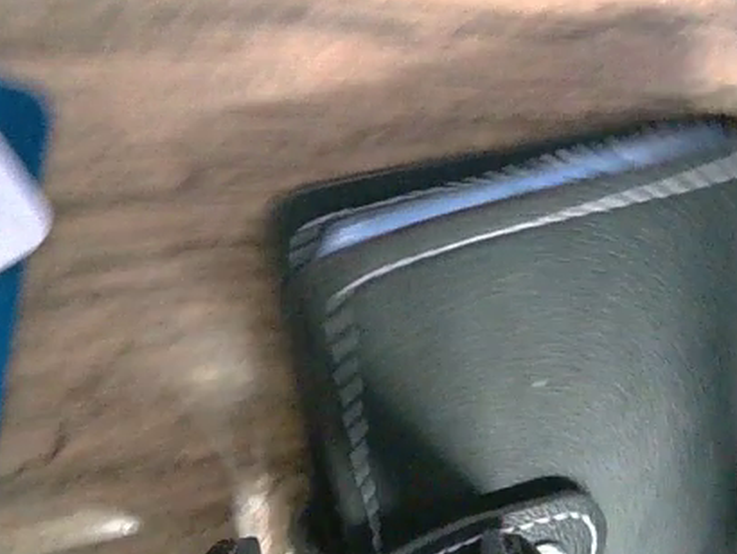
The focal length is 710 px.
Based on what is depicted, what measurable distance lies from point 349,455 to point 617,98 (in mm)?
67

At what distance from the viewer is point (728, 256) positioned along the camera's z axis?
0.104 meters

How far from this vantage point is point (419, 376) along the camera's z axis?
0.083 meters

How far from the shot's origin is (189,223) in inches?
3.25

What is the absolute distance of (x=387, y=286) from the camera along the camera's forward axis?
0.078m

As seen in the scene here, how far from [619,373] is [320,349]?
0.047m

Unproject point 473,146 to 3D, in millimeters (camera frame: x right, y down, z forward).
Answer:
(14, -18, 98)

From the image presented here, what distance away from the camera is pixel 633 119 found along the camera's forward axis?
110 millimetres

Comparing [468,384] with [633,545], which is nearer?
[468,384]

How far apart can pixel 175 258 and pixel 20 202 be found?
1.7 centimetres

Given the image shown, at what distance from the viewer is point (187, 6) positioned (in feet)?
0.253

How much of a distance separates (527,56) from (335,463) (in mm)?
60

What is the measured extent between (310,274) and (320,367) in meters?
0.011

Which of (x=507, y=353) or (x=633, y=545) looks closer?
(x=507, y=353)

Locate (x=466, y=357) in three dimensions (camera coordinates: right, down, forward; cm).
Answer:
(1.2, 1.0, 8.6)

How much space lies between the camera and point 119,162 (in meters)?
0.078

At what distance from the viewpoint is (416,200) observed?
8.5cm

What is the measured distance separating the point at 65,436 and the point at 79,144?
3.4 cm

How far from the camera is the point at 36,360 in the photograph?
7.8 cm

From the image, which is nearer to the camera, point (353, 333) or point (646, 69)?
point (353, 333)

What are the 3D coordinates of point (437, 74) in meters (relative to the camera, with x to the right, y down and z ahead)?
(0.009, -0.026, 0.093)
